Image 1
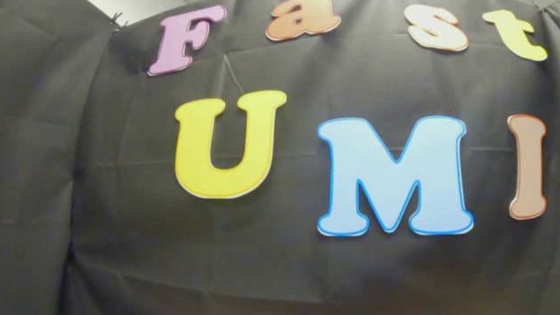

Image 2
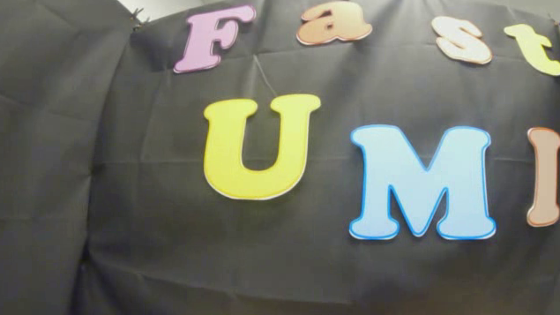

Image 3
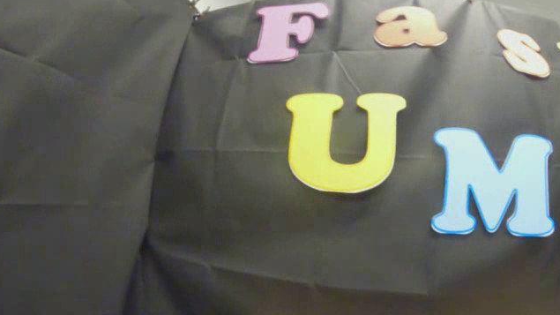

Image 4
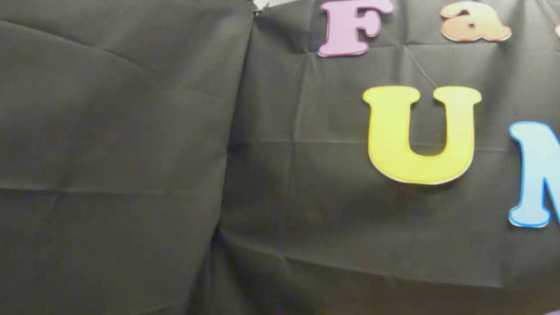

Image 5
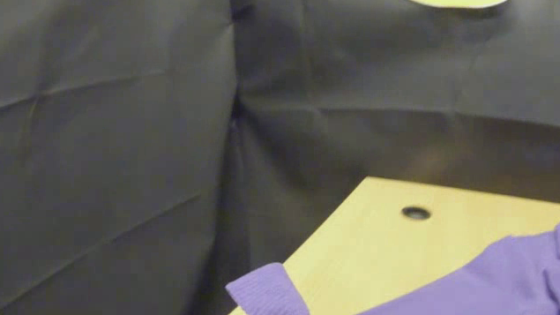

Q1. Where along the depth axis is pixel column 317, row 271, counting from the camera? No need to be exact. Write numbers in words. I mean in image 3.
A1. seven hundred twenty-seven millimetres

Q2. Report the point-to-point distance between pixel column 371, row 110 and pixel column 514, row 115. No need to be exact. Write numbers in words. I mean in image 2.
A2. four hundred sixty-three millimetres

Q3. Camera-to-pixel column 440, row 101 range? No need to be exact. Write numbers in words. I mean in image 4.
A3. seven hundred seventy-eight millimetres

